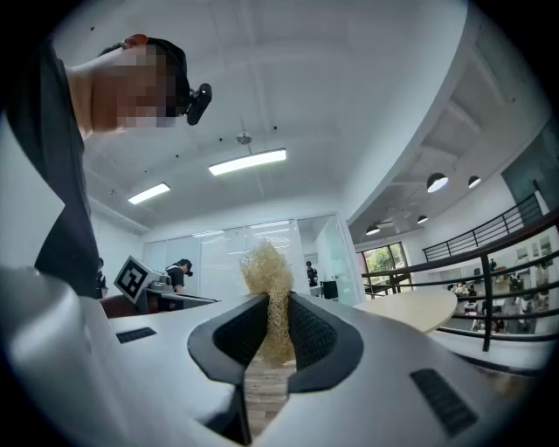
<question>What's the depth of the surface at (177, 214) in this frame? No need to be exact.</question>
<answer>295 cm</answer>
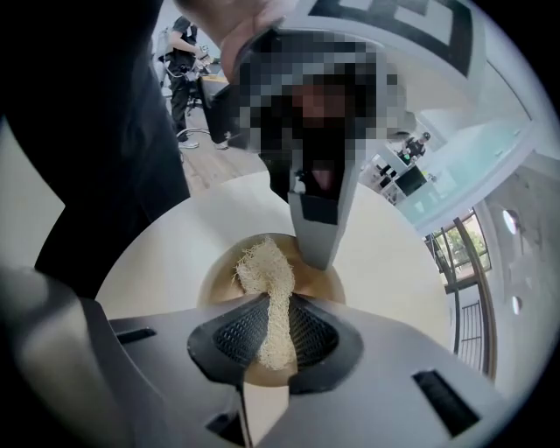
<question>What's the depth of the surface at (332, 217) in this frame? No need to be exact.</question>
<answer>7 cm</answer>
